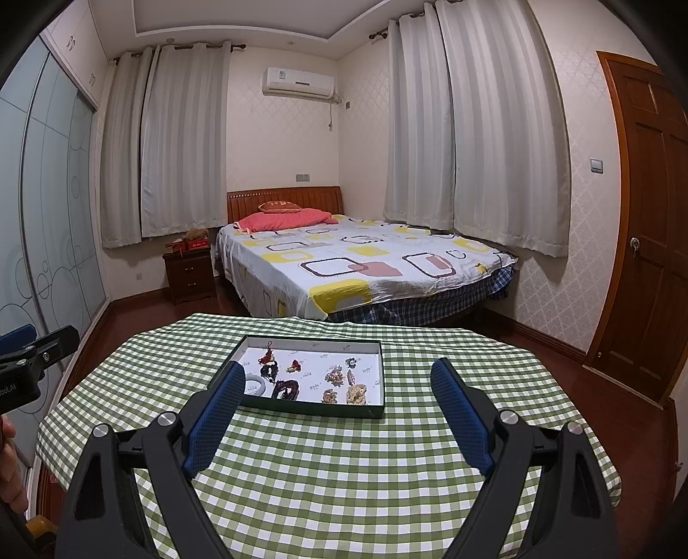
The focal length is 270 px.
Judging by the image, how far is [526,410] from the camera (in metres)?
0.370

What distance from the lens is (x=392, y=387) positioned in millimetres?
482

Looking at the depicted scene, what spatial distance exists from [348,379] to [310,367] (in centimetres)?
9.2

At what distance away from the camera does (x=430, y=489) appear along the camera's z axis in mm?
266

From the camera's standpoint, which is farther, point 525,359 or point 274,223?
point 274,223

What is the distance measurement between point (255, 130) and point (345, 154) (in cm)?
108.4

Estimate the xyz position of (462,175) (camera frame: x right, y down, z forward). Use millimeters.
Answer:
(898, -848, 1579)

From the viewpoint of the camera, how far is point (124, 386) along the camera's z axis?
1.420ft

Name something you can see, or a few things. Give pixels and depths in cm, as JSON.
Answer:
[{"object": "shallow dark-rimmed tray", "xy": [310, 409], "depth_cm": 41.0}]

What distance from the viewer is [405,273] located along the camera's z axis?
1034 millimetres

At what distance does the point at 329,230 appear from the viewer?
2.055 meters

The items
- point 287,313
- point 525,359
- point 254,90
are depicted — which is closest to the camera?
point 525,359

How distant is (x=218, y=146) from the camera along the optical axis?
2.064 meters

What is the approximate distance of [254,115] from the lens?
223.3 cm

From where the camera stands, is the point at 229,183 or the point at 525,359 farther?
the point at 229,183

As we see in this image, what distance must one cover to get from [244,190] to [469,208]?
6.994ft

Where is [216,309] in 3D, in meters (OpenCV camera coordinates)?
(-0.970, 0.120, 1.999)

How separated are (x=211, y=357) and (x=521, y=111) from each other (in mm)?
1968
